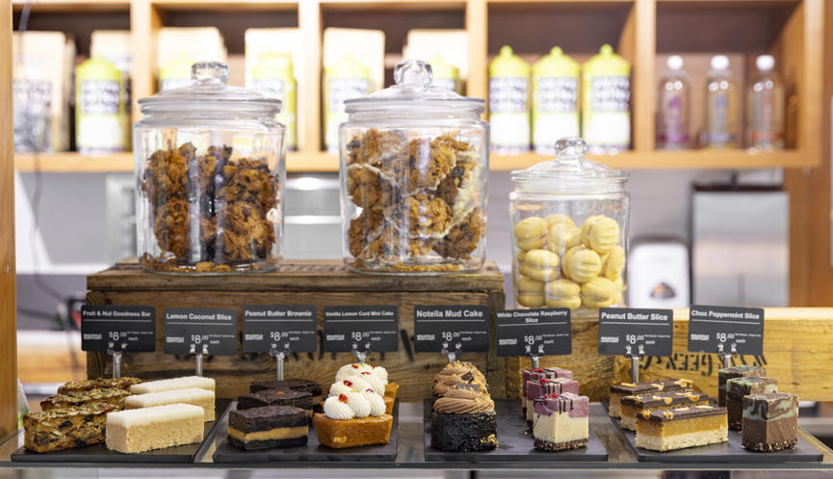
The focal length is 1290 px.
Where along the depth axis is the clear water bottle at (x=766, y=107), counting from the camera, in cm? roughly 269.1 centimetres
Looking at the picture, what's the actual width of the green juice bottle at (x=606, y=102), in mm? roughly 99 millimetres
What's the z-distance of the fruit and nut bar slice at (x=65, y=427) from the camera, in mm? roughly 1435 millimetres
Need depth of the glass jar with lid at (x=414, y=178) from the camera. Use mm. roughly 1572 millimetres
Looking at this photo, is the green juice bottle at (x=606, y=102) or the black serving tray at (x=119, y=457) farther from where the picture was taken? the green juice bottle
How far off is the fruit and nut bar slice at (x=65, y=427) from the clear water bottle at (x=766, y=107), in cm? roughly 175.3 centimetres
